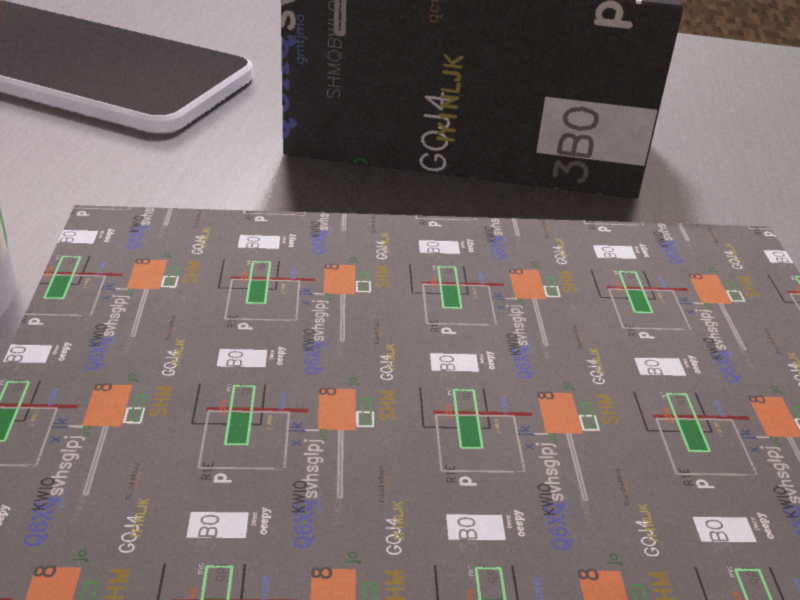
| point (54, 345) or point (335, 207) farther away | point (335, 207) |
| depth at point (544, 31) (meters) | 0.33 |
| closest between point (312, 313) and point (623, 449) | point (623, 449) |
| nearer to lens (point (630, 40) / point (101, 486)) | point (101, 486) |
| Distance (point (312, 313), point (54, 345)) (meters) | 0.07 |
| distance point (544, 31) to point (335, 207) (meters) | 0.10 |
